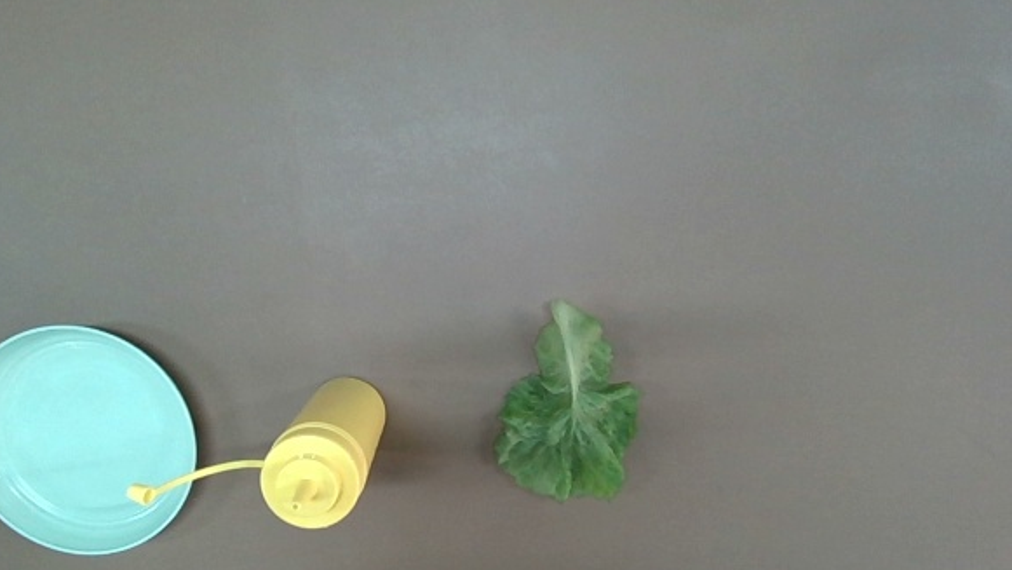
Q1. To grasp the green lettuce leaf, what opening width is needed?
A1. approximately 108 mm

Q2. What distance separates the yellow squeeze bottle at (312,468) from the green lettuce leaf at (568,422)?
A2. approximately 235 mm

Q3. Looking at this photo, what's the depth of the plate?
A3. approximately 571 mm

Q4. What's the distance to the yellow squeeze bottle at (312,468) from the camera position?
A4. approximately 399 mm

